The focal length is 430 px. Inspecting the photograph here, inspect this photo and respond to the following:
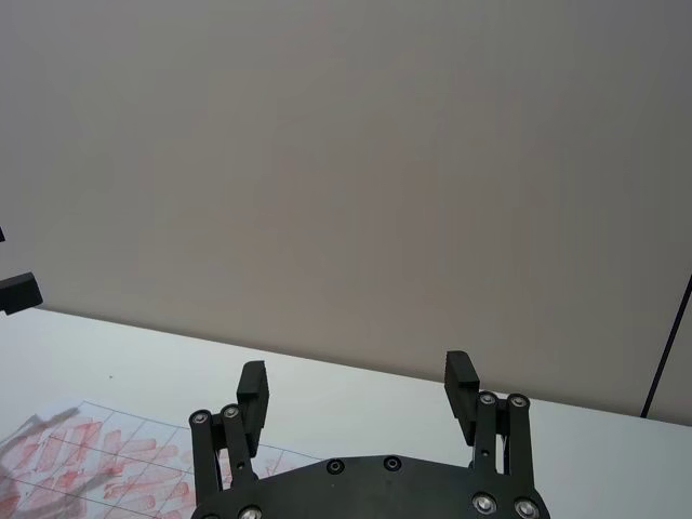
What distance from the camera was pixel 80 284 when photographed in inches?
20.26

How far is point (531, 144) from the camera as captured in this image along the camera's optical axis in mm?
335

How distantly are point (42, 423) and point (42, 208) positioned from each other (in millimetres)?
250

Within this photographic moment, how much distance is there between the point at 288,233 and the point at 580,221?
0.850 feet

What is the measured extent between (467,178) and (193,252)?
29.1 centimetres

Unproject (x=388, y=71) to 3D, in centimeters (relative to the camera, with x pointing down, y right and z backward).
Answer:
(-15.1, 3.5, -34.0)

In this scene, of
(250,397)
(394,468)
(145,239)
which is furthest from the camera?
(145,239)

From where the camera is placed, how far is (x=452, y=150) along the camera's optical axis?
35.1 centimetres

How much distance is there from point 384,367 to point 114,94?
385 millimetres

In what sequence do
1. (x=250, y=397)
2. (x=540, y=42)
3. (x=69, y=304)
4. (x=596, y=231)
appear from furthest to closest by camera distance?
1. (x=69, y=304)
2. (x=596, y=231)
3. (x=540, y=42)
4. (x=250, y=397)

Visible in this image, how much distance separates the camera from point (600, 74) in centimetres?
30.6

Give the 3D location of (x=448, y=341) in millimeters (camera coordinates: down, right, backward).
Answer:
(80, 103, -421)

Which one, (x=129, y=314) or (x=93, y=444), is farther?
(x=129, y=314)

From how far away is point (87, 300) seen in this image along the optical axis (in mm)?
520

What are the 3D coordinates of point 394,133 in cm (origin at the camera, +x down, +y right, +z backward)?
(-10.6, 4.2, -35.8)

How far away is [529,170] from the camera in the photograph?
34.2cm

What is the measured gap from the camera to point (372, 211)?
389 millimetres

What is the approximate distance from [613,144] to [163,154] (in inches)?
15.64

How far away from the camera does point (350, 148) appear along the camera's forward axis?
0.37 metres

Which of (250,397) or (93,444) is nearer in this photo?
(250,397)

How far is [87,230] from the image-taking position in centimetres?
48.3

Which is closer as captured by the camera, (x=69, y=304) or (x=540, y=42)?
(x=540, y=42)

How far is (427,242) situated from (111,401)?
0.33 metres
